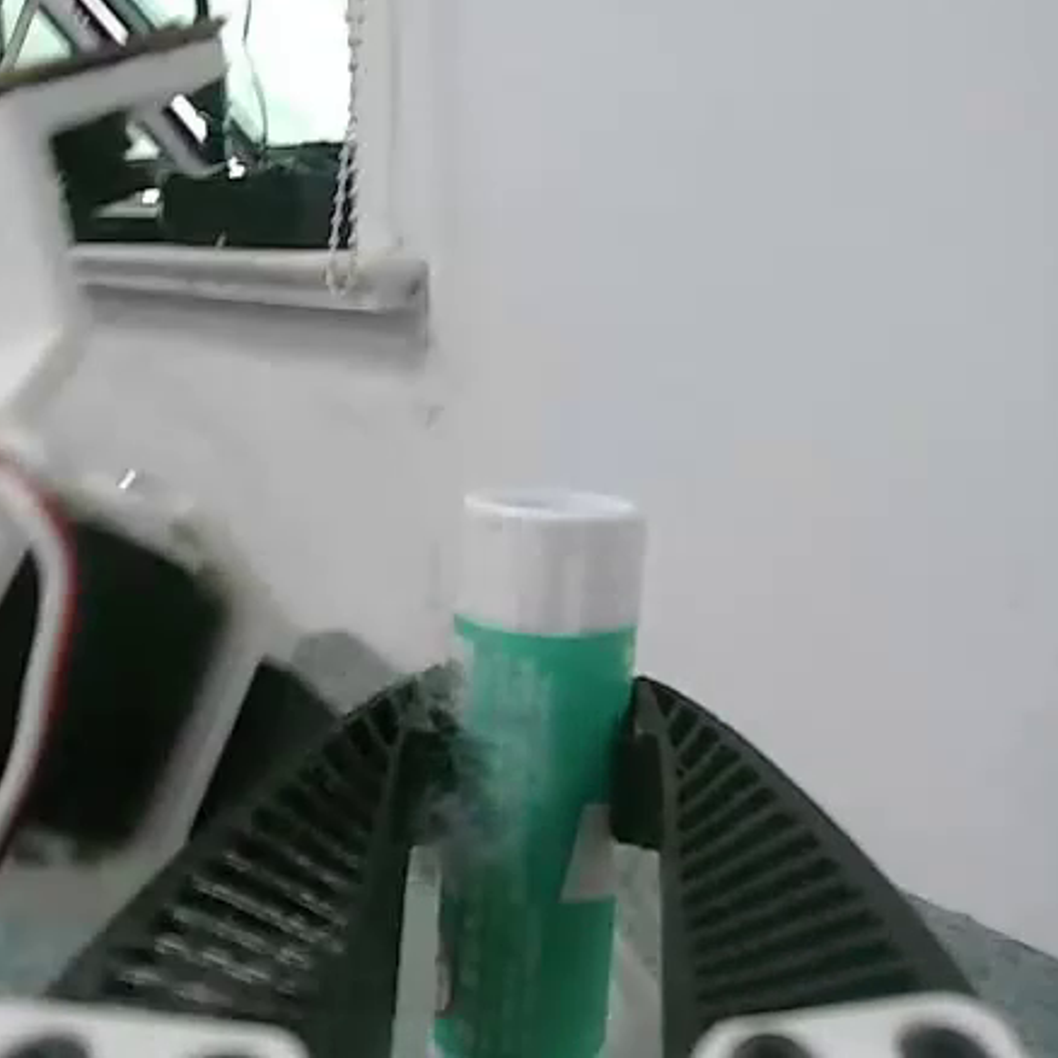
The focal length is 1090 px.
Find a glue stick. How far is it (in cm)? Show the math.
Location: (549, 556)
Endpoints: (462, 770), (609, 782)
Apparent size = √((609 − 462)² + (782 − 770)²) = 147 px
Actual size ≈ 1.7 cm
Depth = focal length × actual size / apparent size = 1090 × 1.7 / 147 = 12.6 cm
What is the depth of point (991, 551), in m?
0.425
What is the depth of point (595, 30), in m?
0.510
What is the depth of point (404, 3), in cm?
58.8
